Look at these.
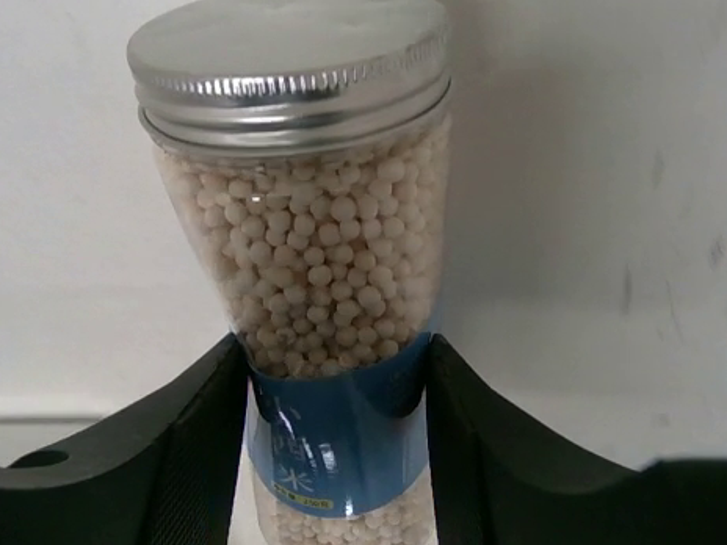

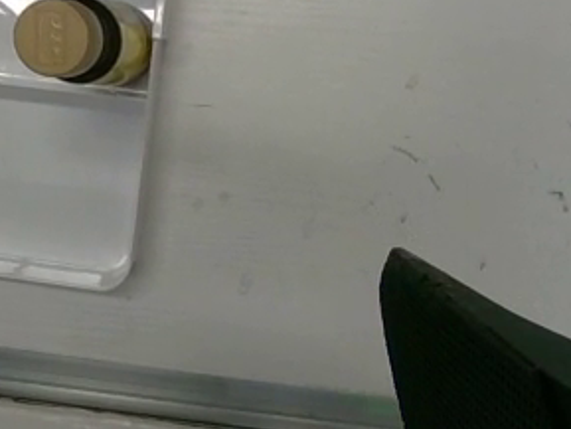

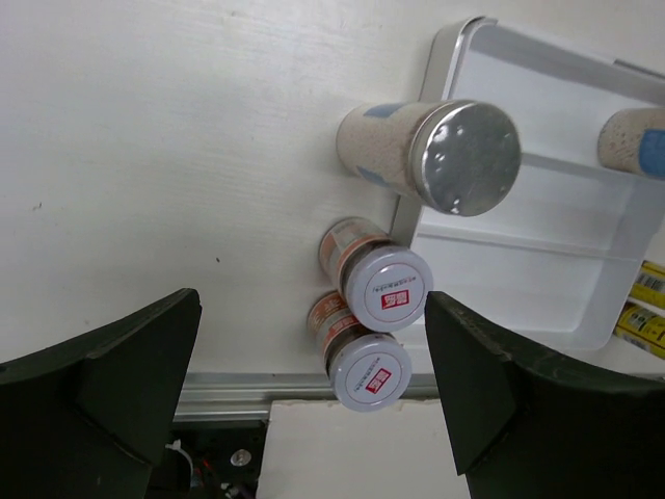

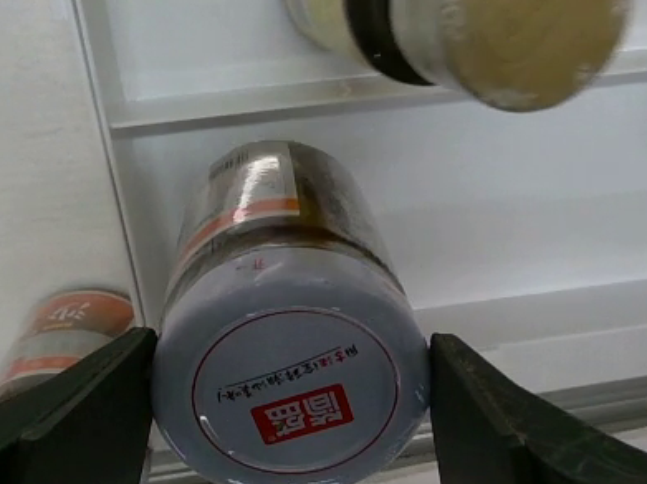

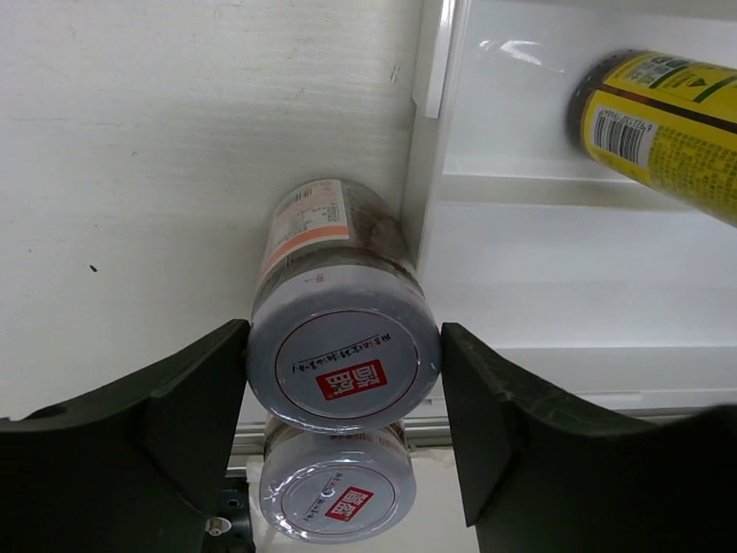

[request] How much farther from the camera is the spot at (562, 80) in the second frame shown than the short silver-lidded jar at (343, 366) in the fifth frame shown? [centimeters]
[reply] 29.3 cm.
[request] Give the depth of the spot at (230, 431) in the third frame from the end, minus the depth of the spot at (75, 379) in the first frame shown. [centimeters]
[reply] 16.4 cm.
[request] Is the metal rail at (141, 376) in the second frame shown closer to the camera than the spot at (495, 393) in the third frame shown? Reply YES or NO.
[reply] NO.
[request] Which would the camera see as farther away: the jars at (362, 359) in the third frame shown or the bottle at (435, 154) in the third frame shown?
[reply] The jars.
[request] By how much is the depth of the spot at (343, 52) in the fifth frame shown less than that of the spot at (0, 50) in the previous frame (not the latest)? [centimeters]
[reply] 4.9 cm.
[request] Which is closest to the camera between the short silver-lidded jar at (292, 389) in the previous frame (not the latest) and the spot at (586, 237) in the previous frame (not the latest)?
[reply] The short silver-lidded jar at (292, 389) in the previous frame (not the latest).
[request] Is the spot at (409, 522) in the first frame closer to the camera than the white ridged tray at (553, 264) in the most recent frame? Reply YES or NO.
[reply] YES.
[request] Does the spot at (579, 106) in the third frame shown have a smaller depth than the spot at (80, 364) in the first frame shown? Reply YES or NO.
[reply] NO.
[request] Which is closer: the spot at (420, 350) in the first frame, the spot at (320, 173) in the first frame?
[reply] The spot at (320, 173) in the first frame.
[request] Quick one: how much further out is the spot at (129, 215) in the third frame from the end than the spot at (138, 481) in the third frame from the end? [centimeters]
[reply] Roughly 20.7 cm.
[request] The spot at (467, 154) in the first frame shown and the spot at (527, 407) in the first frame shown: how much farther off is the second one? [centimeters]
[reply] Roughly 5.2 cm.
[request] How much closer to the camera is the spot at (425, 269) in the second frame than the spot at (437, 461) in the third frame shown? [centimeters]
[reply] 34.2 cm.
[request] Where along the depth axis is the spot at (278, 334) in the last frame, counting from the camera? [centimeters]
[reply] Roughly 13.1 cm.
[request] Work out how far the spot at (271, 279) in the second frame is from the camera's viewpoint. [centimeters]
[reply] Roughly 44.6 cm.
